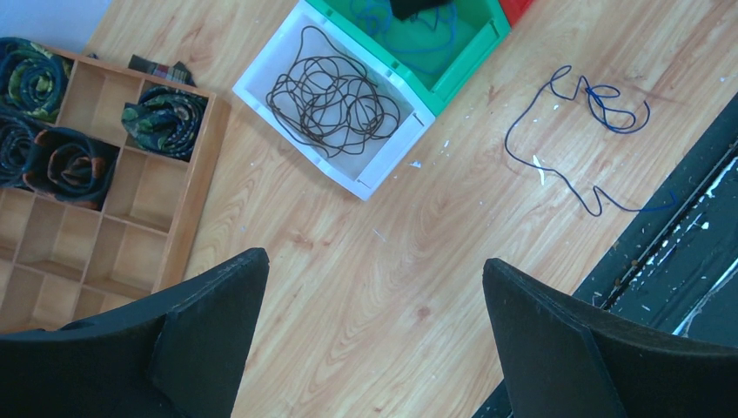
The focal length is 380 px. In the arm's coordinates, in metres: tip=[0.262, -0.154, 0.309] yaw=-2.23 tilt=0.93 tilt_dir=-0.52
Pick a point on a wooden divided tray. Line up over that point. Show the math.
Wooden divided tray: pixel (88, 259)
Going straight down, the gripper lands at: (425, 240)
Gap right in the picture ≈ -0.383 m
Gap up in the picture ≈ -0.028 m
Picture right, in the arm's axes = (cos(yaw), sin(yaw)) = (cos(-2.23), sin(-2.23)) = (-0.612, -0.790)
Picture up, in the arm's axes = (-sin(yaw), cos(yaw)) = (0.790, -0.612)
Move = gap right × picture right + gap up × picture up = -0.383 × (-0.612, -0.790) + (-0.028) × (0.790, -0.612) = (0.212, 0.320) m
Goal = tip + move = (0.262, -0.154) + (0.212, 0.320) = (0.474, 0.166) m
Length of the move = √(0.212² + 0.320²) = 0.384 m
Lined up before moving (within 0.02 m)? 0.384 ≥ 0.02, so no
